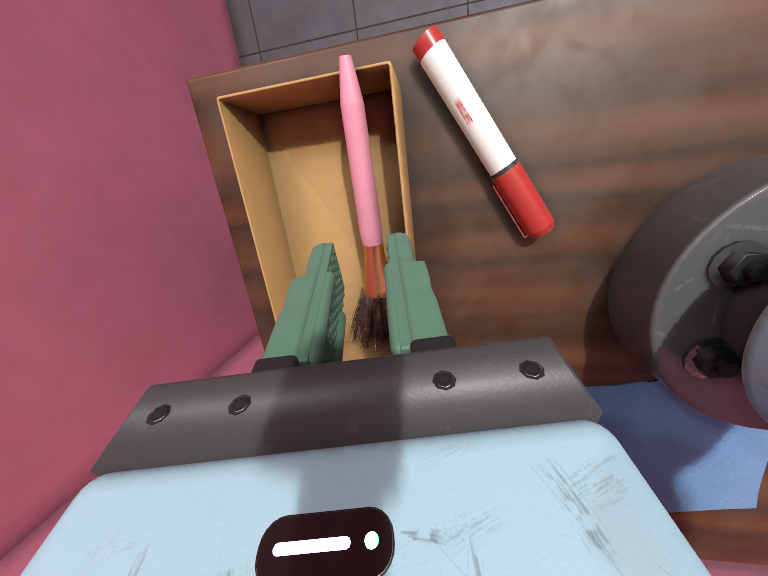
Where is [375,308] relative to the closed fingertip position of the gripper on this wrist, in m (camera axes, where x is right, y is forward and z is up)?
(0.004, 0.051, -0.027)

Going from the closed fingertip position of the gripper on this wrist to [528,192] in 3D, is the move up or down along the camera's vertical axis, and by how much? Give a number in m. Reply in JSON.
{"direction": "up", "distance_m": 0.045}

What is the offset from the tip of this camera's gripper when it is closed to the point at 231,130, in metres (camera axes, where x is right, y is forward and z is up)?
(-0.080, 0.022, 0.080)

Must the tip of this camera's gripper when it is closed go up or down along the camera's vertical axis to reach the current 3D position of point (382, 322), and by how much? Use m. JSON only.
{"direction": "down", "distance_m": 0.037}

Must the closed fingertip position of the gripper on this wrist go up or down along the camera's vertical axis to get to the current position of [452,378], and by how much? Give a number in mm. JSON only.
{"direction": "down", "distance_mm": 32}

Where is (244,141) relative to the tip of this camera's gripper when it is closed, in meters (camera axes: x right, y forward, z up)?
(-0.078, 0.034, 0.079)

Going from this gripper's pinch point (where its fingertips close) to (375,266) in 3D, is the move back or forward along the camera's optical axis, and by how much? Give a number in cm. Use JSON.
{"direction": "forward", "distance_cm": 4.0}

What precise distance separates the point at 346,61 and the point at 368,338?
0.522 feet

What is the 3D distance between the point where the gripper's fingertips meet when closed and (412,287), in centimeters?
5.4

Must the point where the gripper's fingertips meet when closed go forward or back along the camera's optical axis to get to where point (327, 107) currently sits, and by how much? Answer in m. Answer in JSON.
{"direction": "forward", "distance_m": 0.043}

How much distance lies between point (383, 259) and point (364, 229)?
2.4 cm

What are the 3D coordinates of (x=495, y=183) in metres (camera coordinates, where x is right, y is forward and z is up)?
(0.070, 0.187, 0.066)

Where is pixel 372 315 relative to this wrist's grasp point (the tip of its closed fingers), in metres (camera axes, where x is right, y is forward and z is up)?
(0.002, 0.053, -0.032)

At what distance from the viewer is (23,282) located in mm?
403

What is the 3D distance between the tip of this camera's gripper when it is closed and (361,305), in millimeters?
60

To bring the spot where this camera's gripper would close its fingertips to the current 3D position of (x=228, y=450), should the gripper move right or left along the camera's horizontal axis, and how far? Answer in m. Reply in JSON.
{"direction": "left", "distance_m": 0.019}

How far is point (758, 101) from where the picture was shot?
16.3cm

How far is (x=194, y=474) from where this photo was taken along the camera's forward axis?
0.168ft

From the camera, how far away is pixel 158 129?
616 mm
